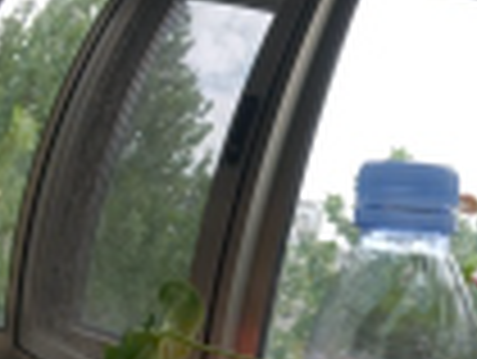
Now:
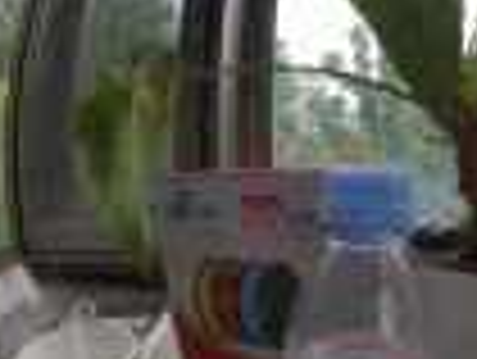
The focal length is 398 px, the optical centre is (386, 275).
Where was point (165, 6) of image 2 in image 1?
[192, 172]
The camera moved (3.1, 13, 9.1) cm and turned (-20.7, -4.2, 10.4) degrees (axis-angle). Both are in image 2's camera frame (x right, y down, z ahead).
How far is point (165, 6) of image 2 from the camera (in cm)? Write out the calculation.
In image 1: (192, 172)
Lens distortion: too large to triangulate
Estimated depth ≈ 50.8 cm
